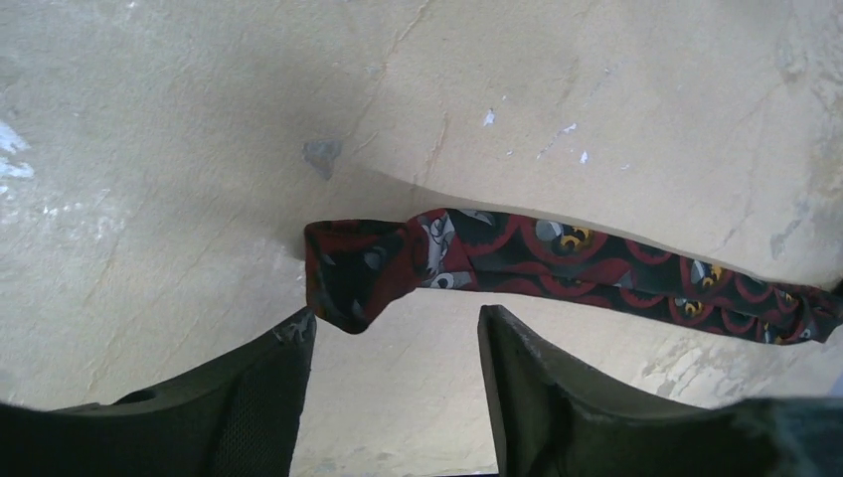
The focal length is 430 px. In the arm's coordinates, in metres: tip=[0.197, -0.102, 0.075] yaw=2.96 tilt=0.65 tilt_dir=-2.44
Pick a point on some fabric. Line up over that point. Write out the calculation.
Fabric: at (472, 250)
Spot straight below the gripper: (390, 297)
Error right in the picture ~ 0.060 m
Error up in the picture ~ -0.003 m
Picture right, in the arm's axes = (cos(yaw), sin(yaw)) = (cos(2.96), sin(2.96)) = (-0.984, 0.181)
Picture up, in the arm's axes = (-sin(yaw), cos(yaw)) = (-0.181, -0.984)
Move = error right * picture right + error up * picture up = 0.060 * (-0.984, 0.181) + (-0.003) * (-0.181, -0.984) = (-0.058, 0.014) m
Goal = tip + move = (0.197, -0.102) + (-0.058, 0.014) = (0.139, -0.088) m
Length of the move = sqrt((-0.058)**2 + 0.014**2) = 0.060 m
Lined up to begin with (within 0.02 m)? 0.060 >= 0.02, so no
